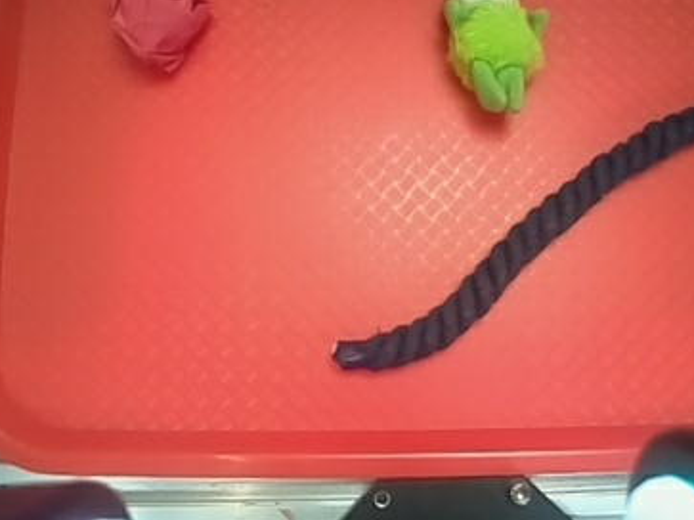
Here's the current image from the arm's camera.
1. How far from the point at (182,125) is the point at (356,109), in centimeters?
8.3cm
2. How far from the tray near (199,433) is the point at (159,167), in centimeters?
12.6cm
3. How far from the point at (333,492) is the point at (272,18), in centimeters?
22.7cm
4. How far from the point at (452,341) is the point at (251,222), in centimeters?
10.8cm
